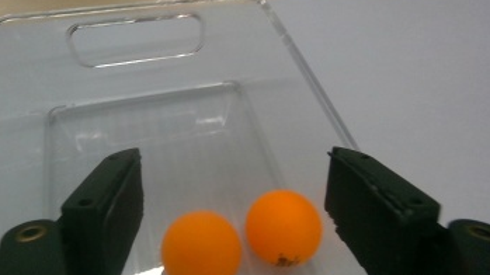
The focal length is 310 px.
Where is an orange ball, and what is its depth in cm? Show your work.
Location: (284, 227)
Endpoints: (283, 190), (283, 265)
Apparent size = 265 − 190 = 75 px
True size ≈ 3.8 cm
Distance from the camera = focal length × true size ÷ apparent size = 310 × 3.8 ÷ 75 = 15.7 cm
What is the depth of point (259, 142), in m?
0.226
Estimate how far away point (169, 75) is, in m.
0.257
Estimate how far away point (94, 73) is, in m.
0.253
